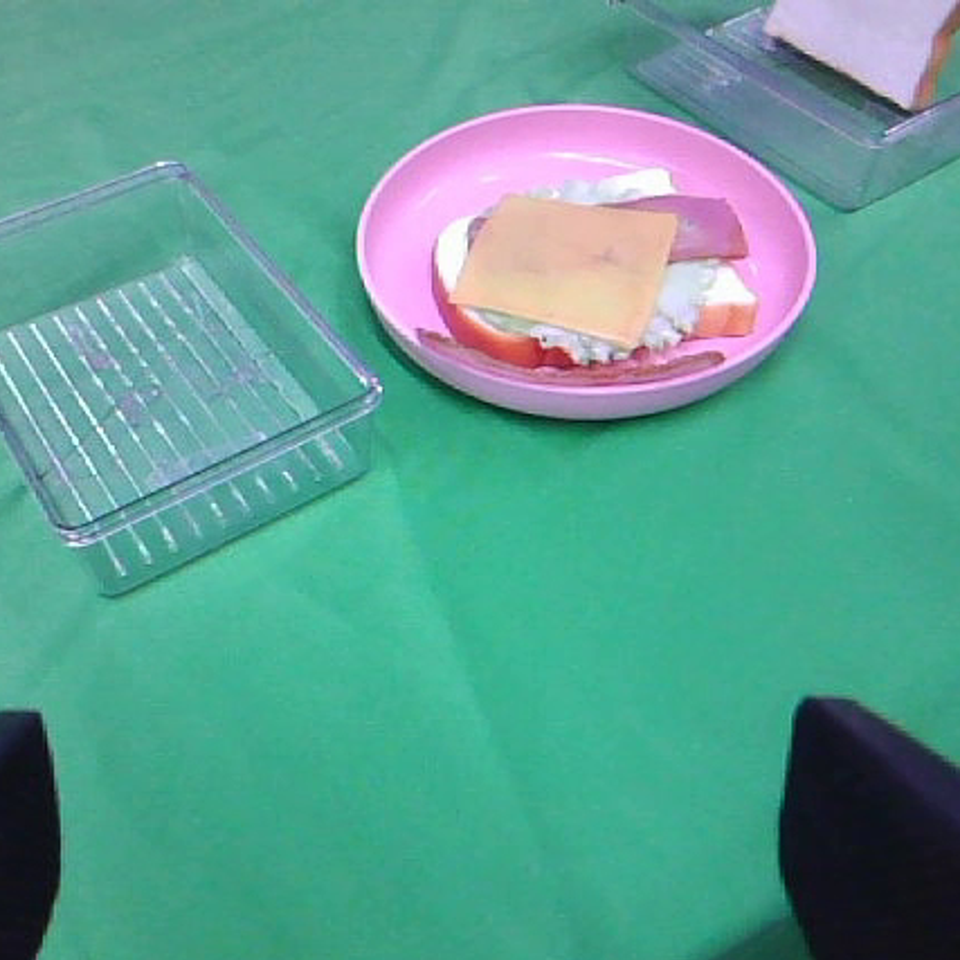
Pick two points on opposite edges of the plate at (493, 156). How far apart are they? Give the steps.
True size: about 20.7 cm
Edges: (358, 261), (814, 261)
Size in the image = 814 - 358 = 456 px
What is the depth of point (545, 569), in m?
0.433
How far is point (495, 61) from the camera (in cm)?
67.1
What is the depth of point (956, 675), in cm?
40.1
